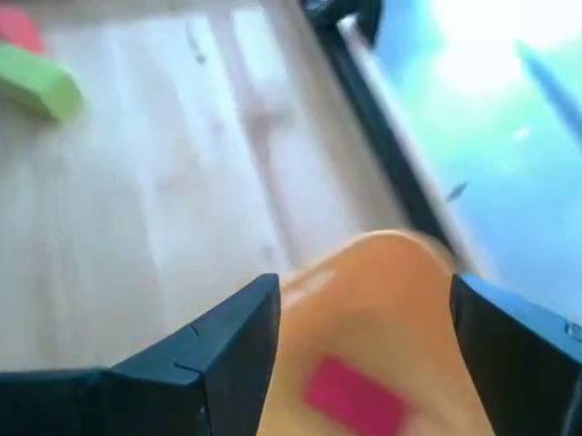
Sideways move to line up with the orange block @ x=1, y=23, please. A rough figure will do. Tell me briefly.

From here, 27 centimetres left.

